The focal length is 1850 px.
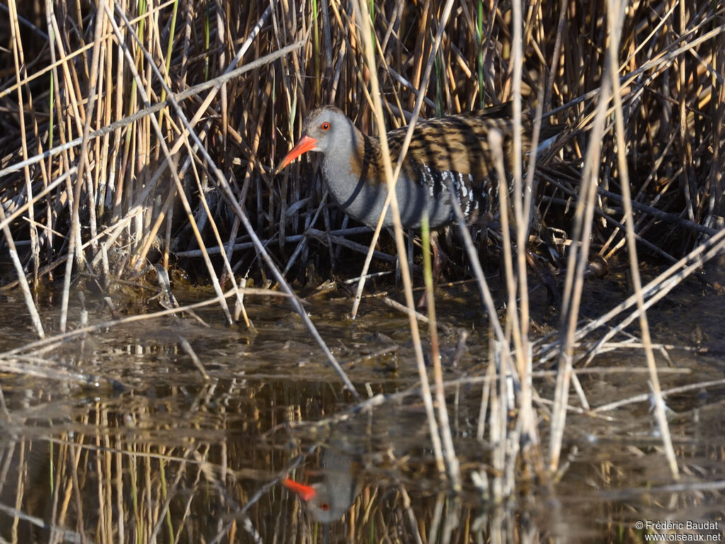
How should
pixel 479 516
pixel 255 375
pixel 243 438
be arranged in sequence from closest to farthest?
pixel 479 516, pixel 243 438, pixel 255 375

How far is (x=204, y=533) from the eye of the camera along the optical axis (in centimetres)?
479

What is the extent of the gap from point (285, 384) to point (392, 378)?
392 millimetres

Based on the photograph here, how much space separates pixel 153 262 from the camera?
9320mm

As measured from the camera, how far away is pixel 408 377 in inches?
265

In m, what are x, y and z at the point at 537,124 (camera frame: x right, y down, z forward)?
(0.48, -0.40, 5.07)

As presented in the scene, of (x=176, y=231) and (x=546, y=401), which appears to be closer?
(x=546, y=401)

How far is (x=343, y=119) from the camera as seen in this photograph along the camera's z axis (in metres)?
8.23

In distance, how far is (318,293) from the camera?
8.96 m

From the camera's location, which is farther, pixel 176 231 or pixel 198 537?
pixel 176 231

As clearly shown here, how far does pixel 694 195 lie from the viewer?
30.4 ft

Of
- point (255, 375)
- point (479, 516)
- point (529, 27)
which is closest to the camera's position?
point (479, 516)

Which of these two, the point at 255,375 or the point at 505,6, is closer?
the point at 255,375

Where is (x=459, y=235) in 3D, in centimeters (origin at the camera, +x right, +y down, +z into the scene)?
(51, -19, 965)

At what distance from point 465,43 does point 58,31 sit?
7.62 feet

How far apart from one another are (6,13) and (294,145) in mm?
5482

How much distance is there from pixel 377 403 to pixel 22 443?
3.65ft

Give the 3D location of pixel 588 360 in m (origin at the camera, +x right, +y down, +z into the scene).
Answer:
(0.75, 0.29, 6.11)

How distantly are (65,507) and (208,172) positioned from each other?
3.47 m

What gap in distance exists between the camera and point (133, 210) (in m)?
8.66

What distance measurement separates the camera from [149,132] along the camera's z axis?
8.59 m

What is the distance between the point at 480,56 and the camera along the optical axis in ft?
27.5

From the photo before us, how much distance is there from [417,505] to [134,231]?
431cm
